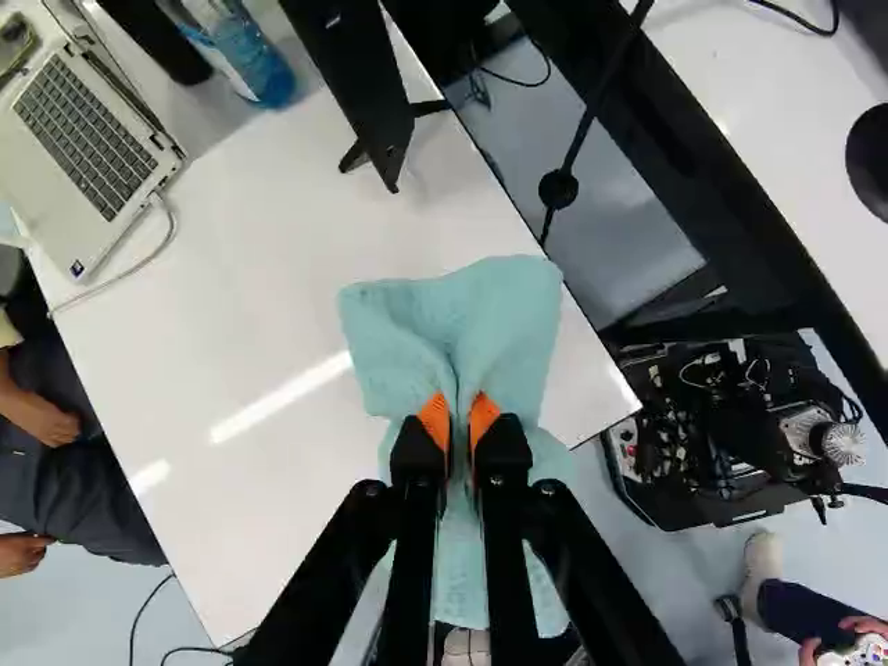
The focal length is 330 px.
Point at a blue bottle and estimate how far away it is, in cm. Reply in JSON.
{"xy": [257, 70], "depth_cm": 36.1}
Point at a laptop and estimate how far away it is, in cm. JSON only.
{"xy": [85, 158], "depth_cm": 41.9}
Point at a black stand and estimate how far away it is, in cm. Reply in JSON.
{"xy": [355, 160], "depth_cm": 39.7}
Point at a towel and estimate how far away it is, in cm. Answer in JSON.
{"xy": [430, 333], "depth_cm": 21.5}
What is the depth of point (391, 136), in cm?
30.6
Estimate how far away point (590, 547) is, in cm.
10.1
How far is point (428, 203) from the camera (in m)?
0.392
